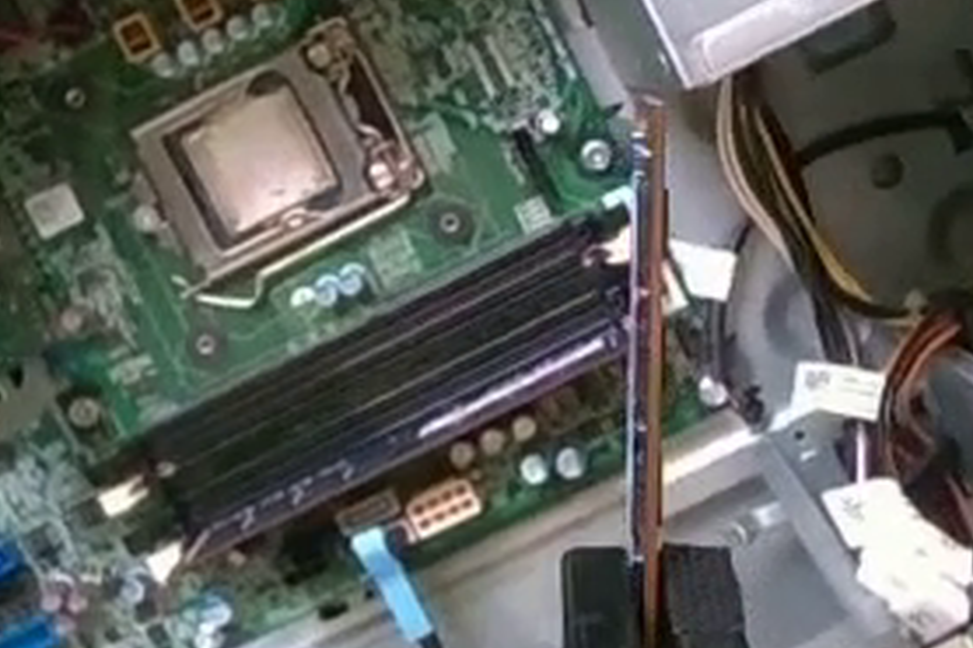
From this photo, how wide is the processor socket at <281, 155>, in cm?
About 6.7 cm.

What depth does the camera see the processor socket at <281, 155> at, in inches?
About 14.6 in.

